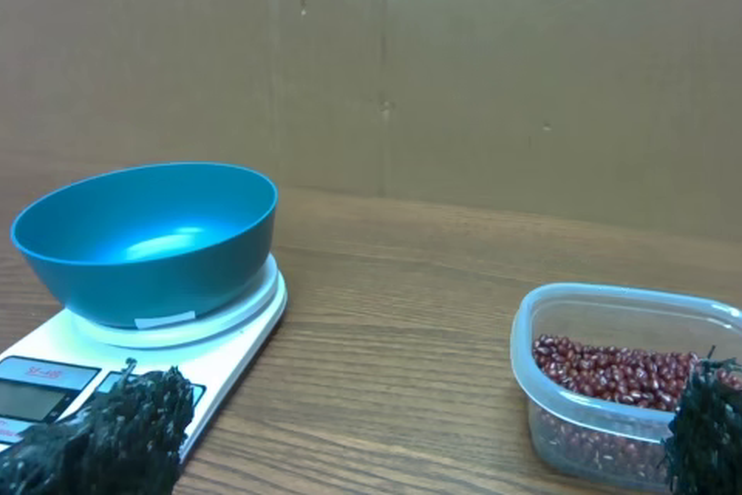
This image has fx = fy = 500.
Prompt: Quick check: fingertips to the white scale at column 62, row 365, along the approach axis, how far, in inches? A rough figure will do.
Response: 7in

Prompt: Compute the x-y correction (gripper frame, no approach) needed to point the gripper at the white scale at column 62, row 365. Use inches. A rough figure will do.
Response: 10in to the left, then 6in down

